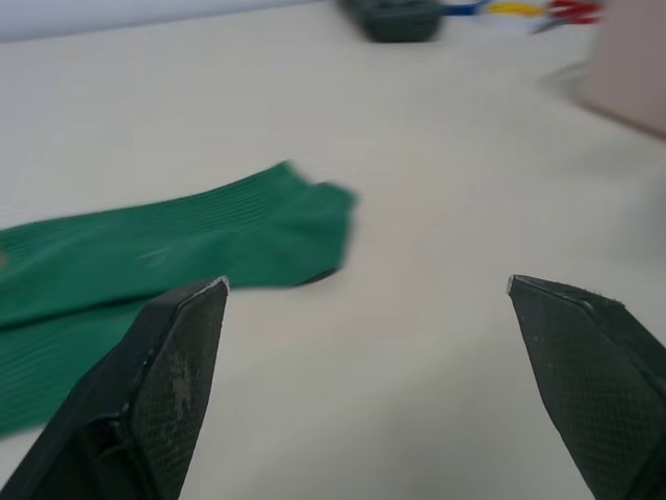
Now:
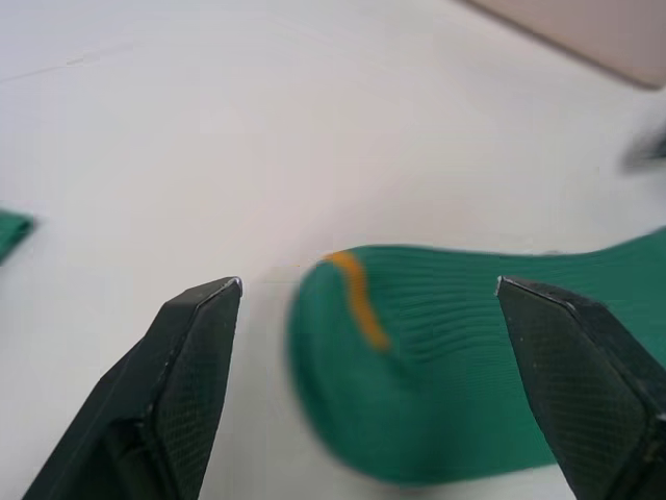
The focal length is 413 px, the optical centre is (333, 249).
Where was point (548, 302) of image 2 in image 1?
on the gripper
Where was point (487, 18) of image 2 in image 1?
[636, 129]
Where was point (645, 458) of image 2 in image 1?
on the gripper
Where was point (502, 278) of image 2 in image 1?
on the gripper
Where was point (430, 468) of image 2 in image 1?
out of view
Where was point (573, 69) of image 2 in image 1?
out of view
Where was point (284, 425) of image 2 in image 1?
out of view
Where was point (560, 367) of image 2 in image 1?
on the gripper
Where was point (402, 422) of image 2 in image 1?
out of view
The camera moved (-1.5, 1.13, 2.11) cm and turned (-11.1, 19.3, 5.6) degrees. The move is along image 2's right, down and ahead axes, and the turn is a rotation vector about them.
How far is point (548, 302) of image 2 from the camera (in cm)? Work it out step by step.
In image 1: it moves with the camera, so can't triangulate
Depth by eye ≈ 7.8 cm
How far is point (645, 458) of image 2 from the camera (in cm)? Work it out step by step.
In image 1: it moves with the camera, so can't triangulate
Depth by eye ≈ 5.7 cm
